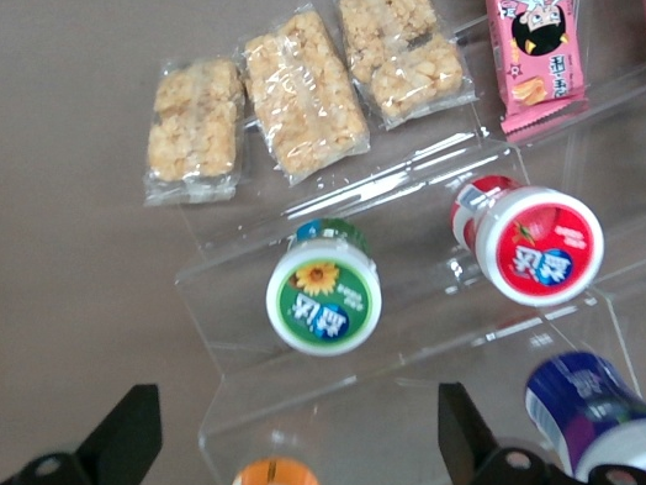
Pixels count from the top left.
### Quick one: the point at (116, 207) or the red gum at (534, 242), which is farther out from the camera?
The point at (116, 207)

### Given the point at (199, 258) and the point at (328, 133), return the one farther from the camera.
The point at (199, 258)

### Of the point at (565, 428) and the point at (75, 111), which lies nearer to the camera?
The point at (565, 428)

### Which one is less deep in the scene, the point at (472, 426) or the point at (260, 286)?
The point at (472, 426)

